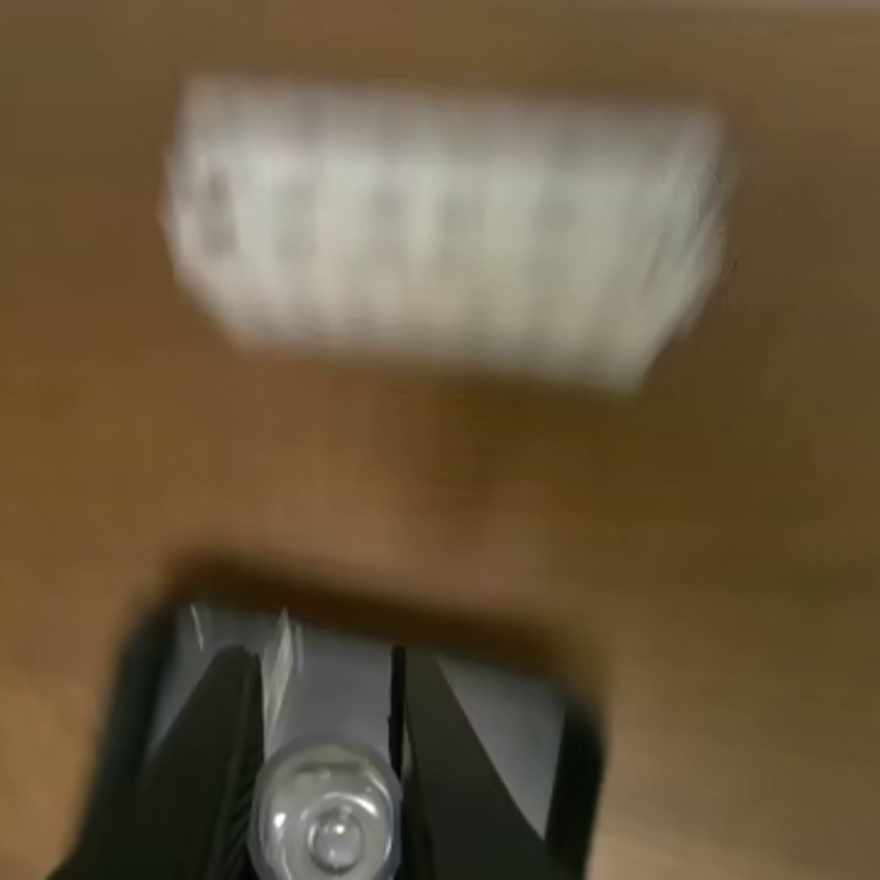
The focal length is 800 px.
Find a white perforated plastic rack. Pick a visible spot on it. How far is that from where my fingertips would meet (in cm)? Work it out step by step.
Where the fingertips would meet: at (328, 694), depth ≈ 9.9 cm
White perforated plastic rack: at (468, 231), depth ≈ 28.0 cm
Forward = object depth - fingertip depth = 28.0 - 9.9 = 18.1 cm
Right of the fingertips ≈ 4.9 cm
Down from the fingertips ≈ -10.6 cm
Straight-line distance = √(forward² + right² + down²) = √(18.1² + 4.9² + (-10.6)²) = 21.5 cm
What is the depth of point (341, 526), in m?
0.332
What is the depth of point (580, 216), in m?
0.253
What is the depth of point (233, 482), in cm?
34.3
